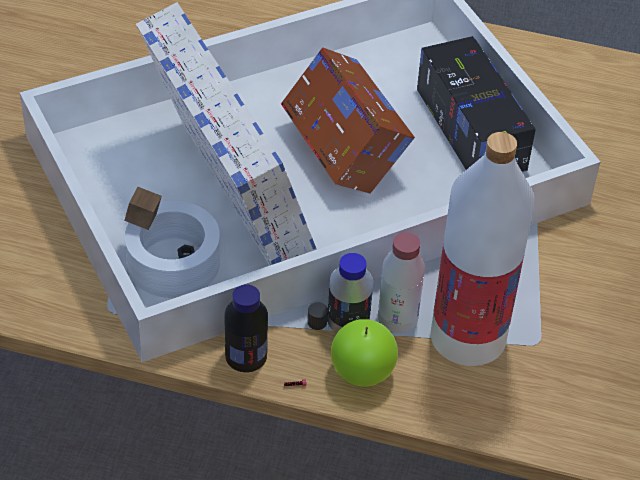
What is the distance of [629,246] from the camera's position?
6.155 ft

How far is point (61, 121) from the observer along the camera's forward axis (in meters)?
1.96

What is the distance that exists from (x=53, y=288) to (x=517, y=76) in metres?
0.65

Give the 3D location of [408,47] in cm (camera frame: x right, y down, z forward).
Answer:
(12.1, -26.4, 210.5)

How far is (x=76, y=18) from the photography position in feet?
6.97

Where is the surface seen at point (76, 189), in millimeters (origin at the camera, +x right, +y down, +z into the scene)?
(-286, -59, 1803)

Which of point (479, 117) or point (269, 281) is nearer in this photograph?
point (269, 281)

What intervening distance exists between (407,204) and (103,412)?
0.83 meters

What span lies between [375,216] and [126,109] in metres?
0.36

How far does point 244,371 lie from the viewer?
172.5cm

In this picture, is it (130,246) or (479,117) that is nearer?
(130,246)

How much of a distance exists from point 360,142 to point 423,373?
301 mm

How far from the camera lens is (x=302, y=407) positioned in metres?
1.70

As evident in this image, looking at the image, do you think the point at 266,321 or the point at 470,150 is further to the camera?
the point at 470,150

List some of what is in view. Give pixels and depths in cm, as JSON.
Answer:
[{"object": "cap", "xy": [317, 316], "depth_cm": 175.4}]

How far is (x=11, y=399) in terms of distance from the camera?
2518 millimetres

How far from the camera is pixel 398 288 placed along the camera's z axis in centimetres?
171.4

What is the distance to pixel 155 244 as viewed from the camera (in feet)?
6.06
